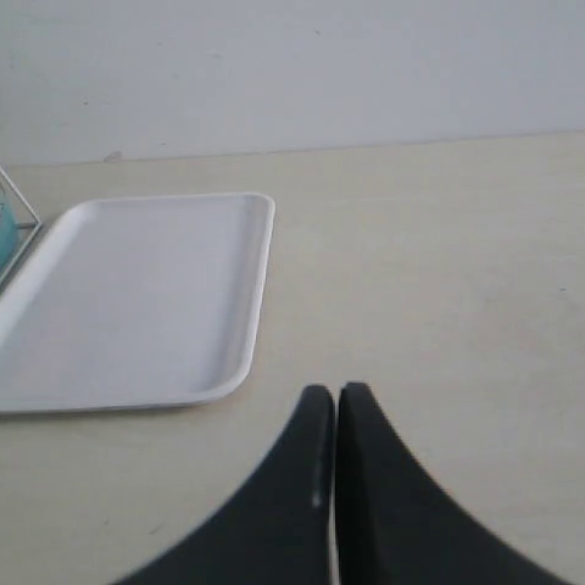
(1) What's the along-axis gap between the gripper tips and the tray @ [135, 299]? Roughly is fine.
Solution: 31 cm
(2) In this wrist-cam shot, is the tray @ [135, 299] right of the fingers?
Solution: no
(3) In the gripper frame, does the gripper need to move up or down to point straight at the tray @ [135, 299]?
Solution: down
